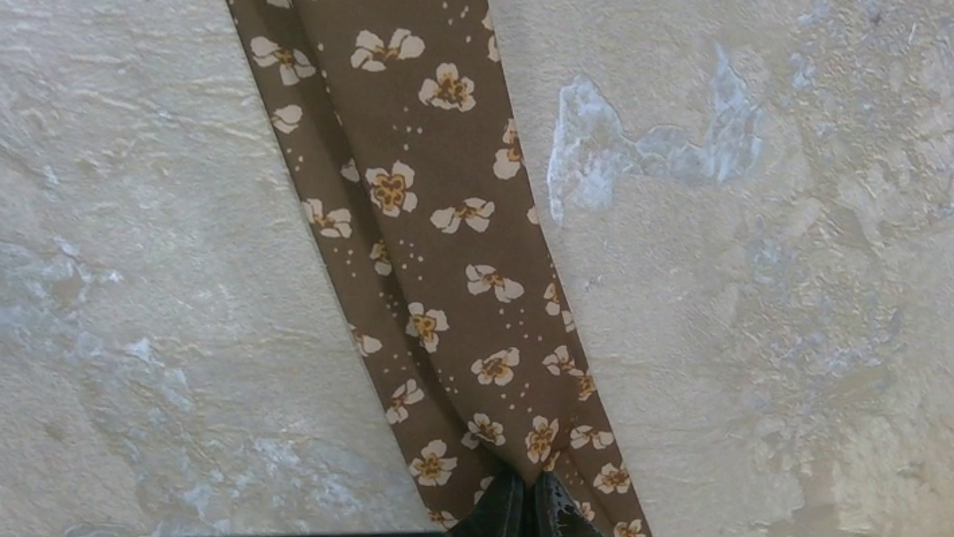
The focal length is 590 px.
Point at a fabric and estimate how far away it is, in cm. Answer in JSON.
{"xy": [380, 80], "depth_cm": 12.0}
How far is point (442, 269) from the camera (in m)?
0.132
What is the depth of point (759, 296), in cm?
16.4
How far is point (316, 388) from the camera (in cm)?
14.2
